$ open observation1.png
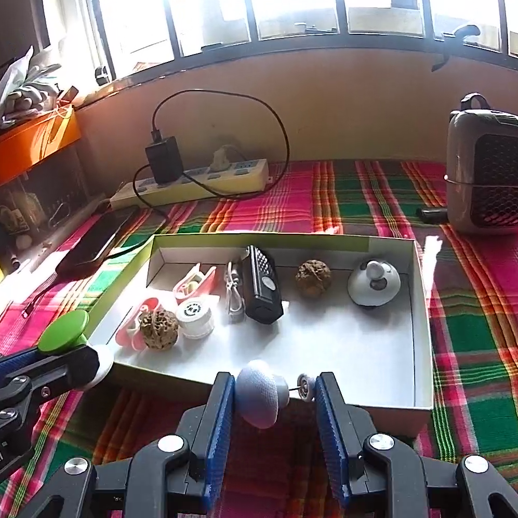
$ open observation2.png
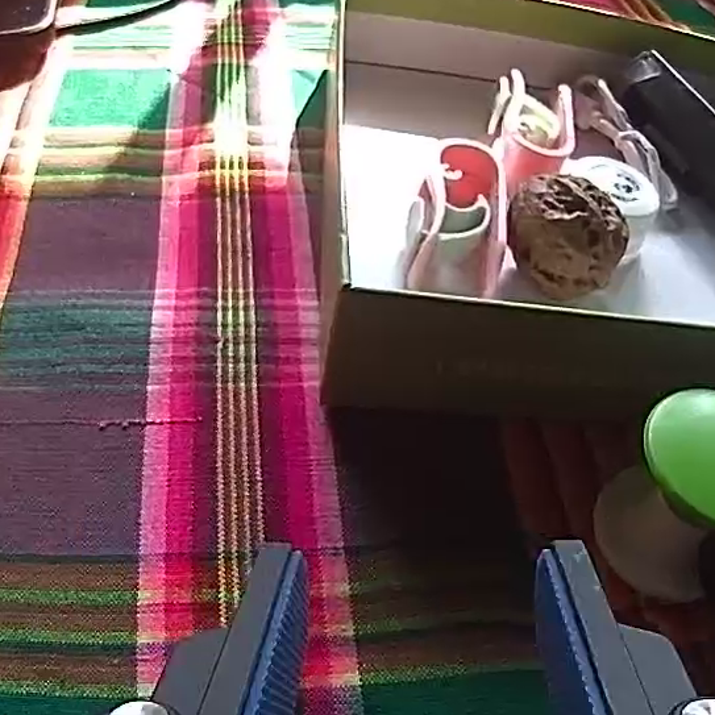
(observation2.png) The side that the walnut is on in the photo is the right.
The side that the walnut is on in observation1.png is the left.
